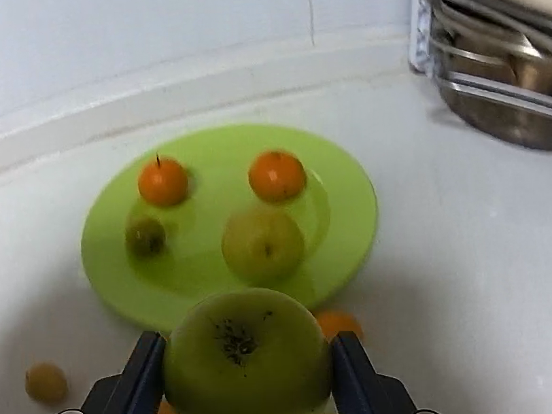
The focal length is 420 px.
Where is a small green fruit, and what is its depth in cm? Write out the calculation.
Position in the image: (262, 240)
Opposite edges: (225, 259), (299, 229)
Apparent size = sqrt((299 - 225)^2 + (259 - 229)^2) = 80 px
Real size: about 4.8 cm
Depth = focal length * real size / apparent size = 420 * 4.8 / 80 = 25.2 cm
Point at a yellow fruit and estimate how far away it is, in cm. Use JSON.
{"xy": [46, 384], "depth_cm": 21.6}
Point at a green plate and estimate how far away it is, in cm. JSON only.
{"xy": [152, 292], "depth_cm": 26.6}
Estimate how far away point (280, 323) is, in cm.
10.9
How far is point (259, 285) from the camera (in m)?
0.255
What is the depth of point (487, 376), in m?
0.203
